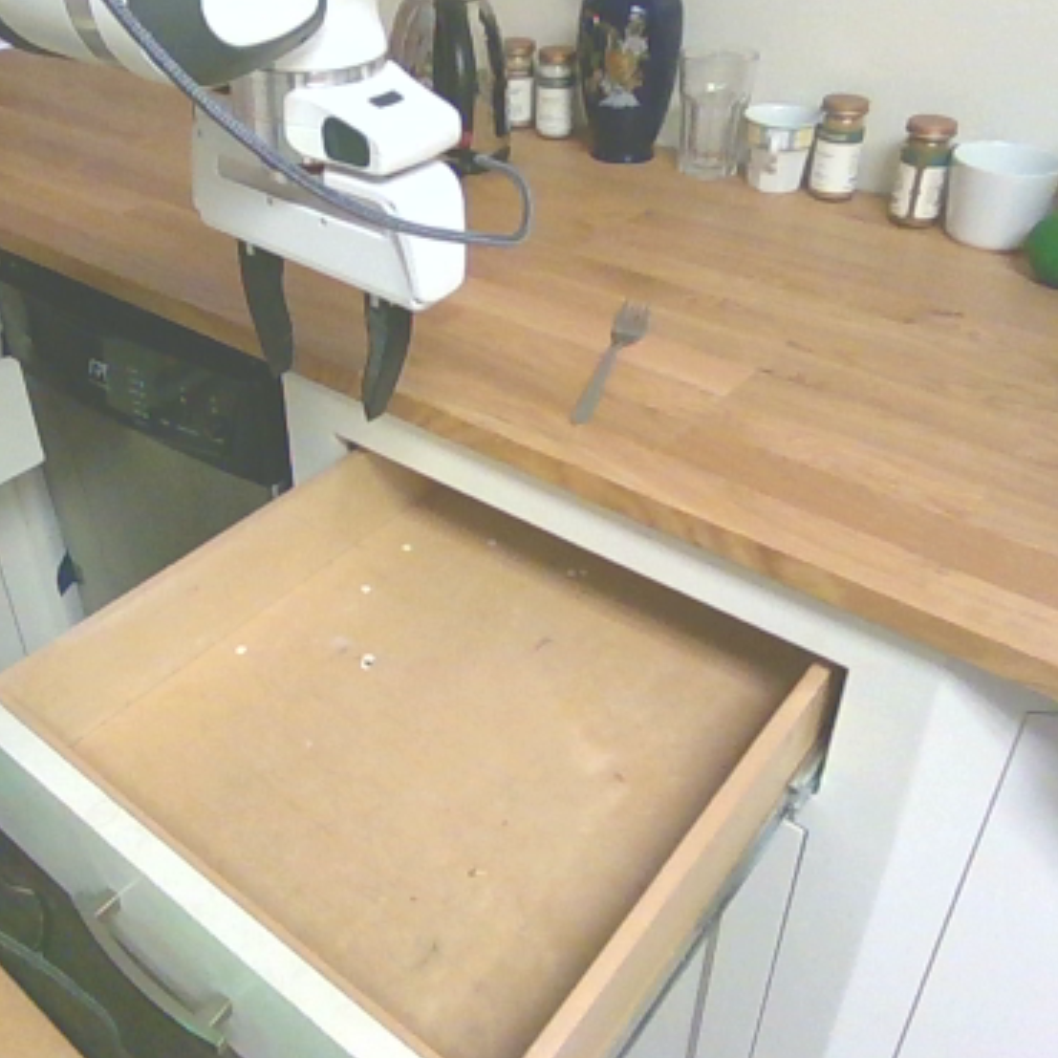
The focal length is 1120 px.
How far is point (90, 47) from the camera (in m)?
0.526
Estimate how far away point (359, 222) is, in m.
0.623
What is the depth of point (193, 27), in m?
0.491
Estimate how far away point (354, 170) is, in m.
0.596
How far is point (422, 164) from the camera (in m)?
0.601
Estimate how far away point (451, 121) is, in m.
0.600
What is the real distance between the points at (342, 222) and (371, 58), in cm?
8.9
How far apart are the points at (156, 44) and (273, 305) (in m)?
0.248
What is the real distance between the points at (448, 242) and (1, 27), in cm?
25.0
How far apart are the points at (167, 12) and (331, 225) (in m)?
0.176
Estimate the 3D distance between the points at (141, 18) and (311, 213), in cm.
17.8
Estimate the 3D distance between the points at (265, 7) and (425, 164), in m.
0.127
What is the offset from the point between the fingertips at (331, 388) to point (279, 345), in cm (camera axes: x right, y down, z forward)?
-3.5, -2.9, 0.5
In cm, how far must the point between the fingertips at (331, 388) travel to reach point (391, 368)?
6.4
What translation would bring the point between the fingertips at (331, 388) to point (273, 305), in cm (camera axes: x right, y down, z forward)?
-3.6, -5.3, -1.2
